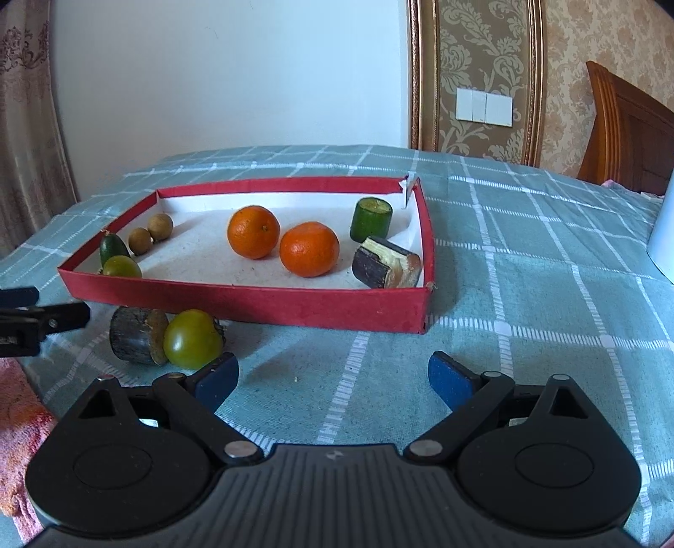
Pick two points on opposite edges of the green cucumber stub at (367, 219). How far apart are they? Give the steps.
Physical span: about 3.2 cm
Endpoints: (353, 216), (389, 225)
Span in the image = sqrt((389 - 353)^2 + (225 - 216)^2) = 37 px
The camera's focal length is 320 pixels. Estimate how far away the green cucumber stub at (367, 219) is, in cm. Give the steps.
Distance from the camera = focal length * physical span / span in the image = 320 * 3.2 / 37 = 27.7 cm
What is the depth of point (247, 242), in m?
0.240
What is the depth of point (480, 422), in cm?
6.4
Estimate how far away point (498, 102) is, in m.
0.678
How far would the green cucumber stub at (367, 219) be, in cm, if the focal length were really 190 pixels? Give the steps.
Distance from the camera = focal length * physical span / span in the image = 190 * 3.2 / 37 = 16.4 cm
